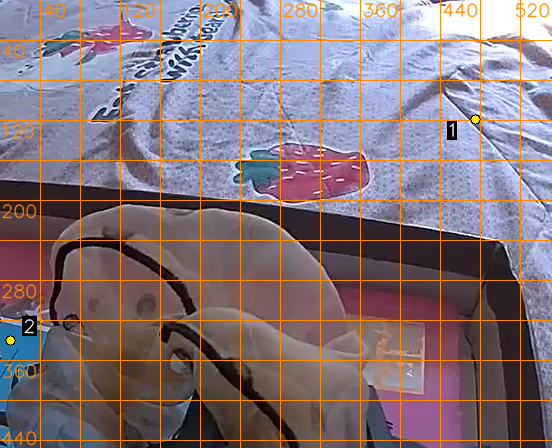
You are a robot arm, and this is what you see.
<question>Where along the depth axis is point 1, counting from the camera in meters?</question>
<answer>0.319 m from the camera.</answer>
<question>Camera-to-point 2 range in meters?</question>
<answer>About 0.177 m.</answer>
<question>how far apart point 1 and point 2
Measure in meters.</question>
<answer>It comes to 0.306 m.</answer>
